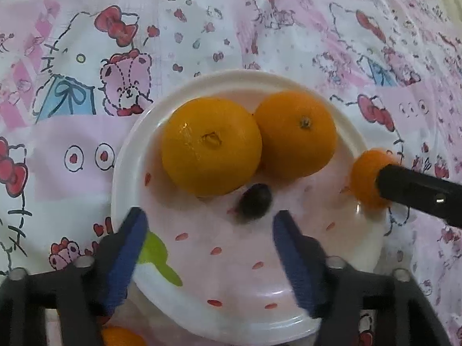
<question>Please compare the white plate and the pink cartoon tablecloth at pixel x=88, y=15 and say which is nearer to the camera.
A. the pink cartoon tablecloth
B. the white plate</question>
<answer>B</answer>
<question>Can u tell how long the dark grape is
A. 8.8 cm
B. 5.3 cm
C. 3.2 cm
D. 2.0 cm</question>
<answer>C</answer>
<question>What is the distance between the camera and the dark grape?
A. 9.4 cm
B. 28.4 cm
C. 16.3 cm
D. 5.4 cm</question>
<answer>C</answer>
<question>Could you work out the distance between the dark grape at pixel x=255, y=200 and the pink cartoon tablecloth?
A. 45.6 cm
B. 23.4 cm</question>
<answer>B</answer>
